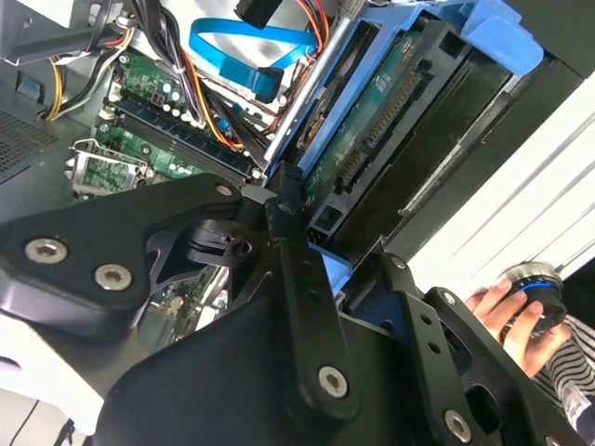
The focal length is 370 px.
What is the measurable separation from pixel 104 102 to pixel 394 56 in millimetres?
292

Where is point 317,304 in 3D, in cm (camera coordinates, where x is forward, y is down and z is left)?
(8.2, 1.9, -0.5)

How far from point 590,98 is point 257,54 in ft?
0.986

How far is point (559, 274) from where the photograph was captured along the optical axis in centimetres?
43.1

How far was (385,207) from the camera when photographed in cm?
12.4

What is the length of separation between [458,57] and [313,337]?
0.085 metres

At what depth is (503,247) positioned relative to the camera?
16.51 inches

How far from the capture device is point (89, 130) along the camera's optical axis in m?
0.365

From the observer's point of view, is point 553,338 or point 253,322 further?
point 553,338

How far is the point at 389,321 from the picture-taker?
10.2 cm

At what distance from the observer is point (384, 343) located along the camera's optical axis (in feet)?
0.299

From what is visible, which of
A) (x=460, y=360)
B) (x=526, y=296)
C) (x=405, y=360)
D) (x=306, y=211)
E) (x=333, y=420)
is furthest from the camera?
(x=526, y=296)

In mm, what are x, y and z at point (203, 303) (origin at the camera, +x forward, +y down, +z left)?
(376, 85, 95)

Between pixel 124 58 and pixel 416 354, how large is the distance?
1.123ft

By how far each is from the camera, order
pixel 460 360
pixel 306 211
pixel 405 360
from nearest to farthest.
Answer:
pixel 405 360, pixel 460 360, pixel 306 211

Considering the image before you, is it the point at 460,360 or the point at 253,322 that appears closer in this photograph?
the point at 253,322

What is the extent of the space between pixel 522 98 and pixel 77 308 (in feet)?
0.625

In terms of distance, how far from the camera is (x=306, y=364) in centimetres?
6.6

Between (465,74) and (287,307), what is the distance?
0.268 ft

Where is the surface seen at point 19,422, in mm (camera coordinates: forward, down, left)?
(1223, 678, 927)

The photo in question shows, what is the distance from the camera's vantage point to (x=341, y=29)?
0.178m

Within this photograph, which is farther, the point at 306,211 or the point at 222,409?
the point at 306,211

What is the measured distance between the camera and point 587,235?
401 mm
